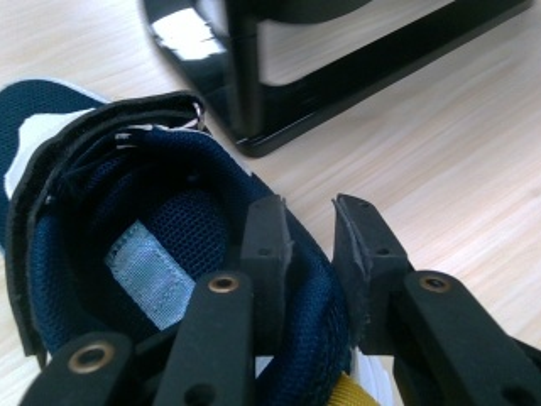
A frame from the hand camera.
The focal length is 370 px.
What distance separates the navy shoe located at <83, 220> from the camera? Round it. -> about 13 cm
For the spot at <404, 285> and the spot at <335, 87>, whose distance to the camera is larger? -> the spot at <335, 87>
How far is the spot at <335, 87> away from the navy shoe located at <83, 220>? Round it. -> about 16 cm
What distance separates the spot at <159, 65> from the camera? Round it. -> about 24 cm
what is distance of the spot at <73, 82> to the camera
Round it. -> about 23 cm
I'm trying to tell which is farther from the camera, the spot at <355, 247> or the spot at <308, 227>. -> the spot at <308, 227>
How much distance separates the camera from the spot at <501, 80>? Round it. -> about 24 cm
